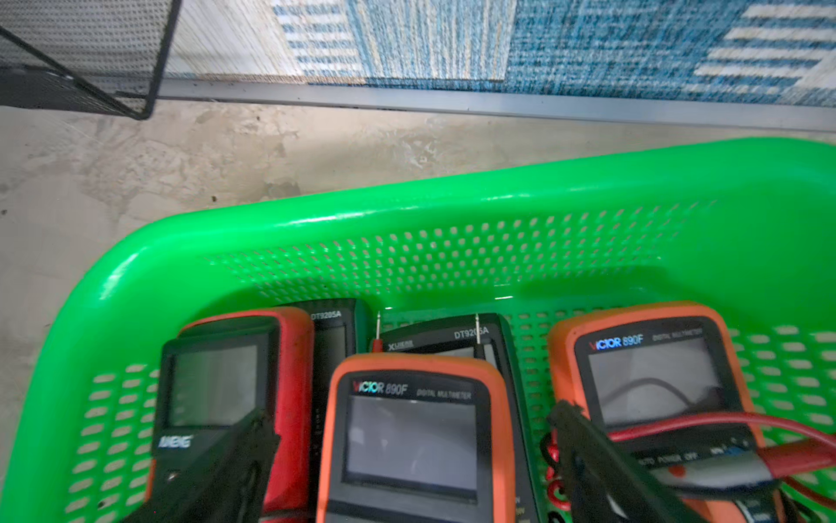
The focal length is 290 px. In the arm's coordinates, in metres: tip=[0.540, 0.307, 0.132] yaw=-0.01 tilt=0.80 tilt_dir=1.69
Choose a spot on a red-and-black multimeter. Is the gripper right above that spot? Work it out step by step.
Red-and-black multimeter: at (236, 364)
Going straight down, the gripper lands at: (423, 414)
Offset right in the image ≈ -0.097 m
Offset up in the image ≈ 0.019 m
Image right, in the arm's axes = (cos(yaw), sin(yaw)) = (cos(-0.01), sin(-0.01)) = (1.000, -0.010)
Image up, in the arm's axes = (-sin(yaw), cos(yaw)) = (0.010, 1.000)
Move = offset right × image right + offset up × image up = -0.097 × (1.000, -0.010) + 0.019 × (0.010, 1.000) = (-0.097, 0.020) m
New position = tip + move = (0.540, 0.307) + (-0.097, 0.020) = (0.443, 0.327) m
Distance to move = √((-0.097)² + 0.020²) = 0.099 m
Lined up (within 0.02 m)? 0.099 ≥ 0.02, so no
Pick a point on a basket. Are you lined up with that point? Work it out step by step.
Basket: at (709, 224)
Going straight down, the gripper lands at: (423, 414)
Offset right in the image ≈ 0.132 m
Offset up in the image ≈ 0.076 m
Image right, in the arm's axes = (cos(yaw), sin(yaw)) = (cos(-0.01), sin(-0.01)) = (1.000, -0.010)
Image up, in the arm's axes = (-sin(yaw), cos(yaw)) = (0.010, 1.000)
Move = offset right × image right + offset up × image up = 0.132 × (1.000, -0.010) + 0.076 × (0.010, 1.000) = (0.133, 0.075) m
New position = tip + move = (0.540, 0.307) + (0.133, 0.075) = (0.673, 0.382) m
Distance to move = √(0.133² + 0.075²) = 0.153 m
Lined up (within 0.02 m)? 0.153 ≥ 0.02, so no
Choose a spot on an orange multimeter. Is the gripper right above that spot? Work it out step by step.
Orange multimeter: at (642, 364)
Going straight down, the gripper lands at: (423, 414)
Offset right in the image ≈ 0.104 m
Offset up in the image ≈ 0.019 m
Image right, in the arm's axes = (cos(yaw), sin(yaw)) = (cos(-0.01), sin(-0.01)) = (1.000, -0.010)
Image up, in the arm's axes = (-sin(yaw), cos(yaw)) = (0.010, 1.000)
Move = offset right × image right + offset up × image up = 0.104 × (1.000, -0.010) + 0.019 × (0.010, 1.000) = (0.104, 0.018) m
New position = tip + move = (0.540, 0.307) + (0.104, 0.018) = (0.644, 0.325) m
Distance to move = √(0.104² + 0.018²) = 0.106 m
Lined up (within 0.02 m)? 0.106 ≥ 0.02, so no
